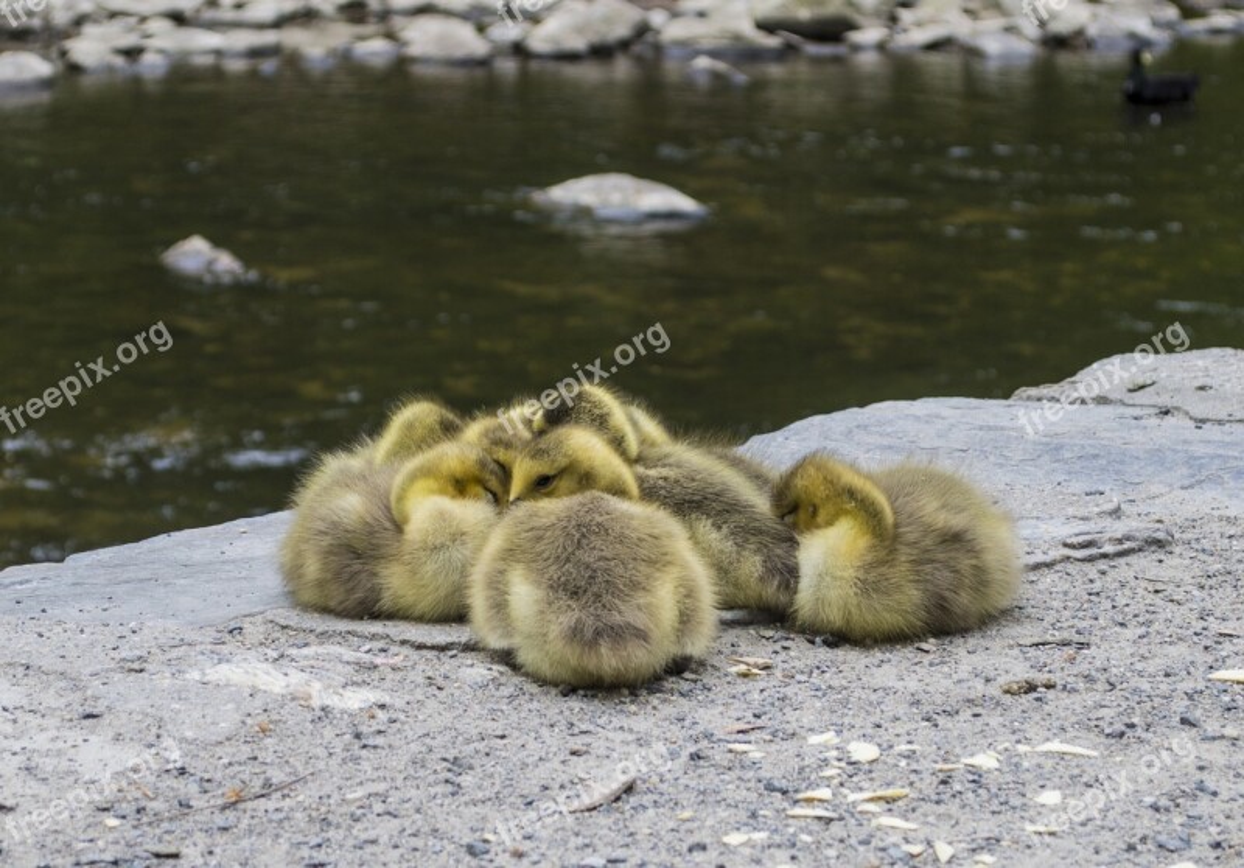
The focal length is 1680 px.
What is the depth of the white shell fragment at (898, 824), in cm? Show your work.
Endpoints: (873, 821), (918, 827)
Actual size ≈ 10.7 cm
Apparent size = √((918 - 873)² + (827 - 821)²) = 45 px
Distance = focal length · actual size / apparent size = 1680 · 10.7 / 45 = 399.5 cm
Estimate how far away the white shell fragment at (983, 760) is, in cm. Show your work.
Endpoints: (960, 761), (999, 761)
Actual size ≈ 9.7 cm
Apparent size = 999 - 960 = 39 px
Distance = focal length · actual size / apparent size = 1680 · 9.7 / 39 = 417.8 cm
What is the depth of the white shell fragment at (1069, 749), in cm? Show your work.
Endpoints: (1033, 747), (1097, 753)
Actual size ≈ 16.6 cm
Apparent size = √((1097 - 1033)² + (753 - 747)²) = 64 px
Distance = focal length · actual size / apparent size = 1680 · 16.6 / 64 = 435.8 cm
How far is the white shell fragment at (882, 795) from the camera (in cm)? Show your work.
Endpoints: (848, 795), (909, 795)
Actual size ≈ 14.6 cm
Apparent size = 909 - 848 = 61 px
Distance = focal length · actual size / apparent size = 1680 · 14.6 / 61 = 402.1 cm
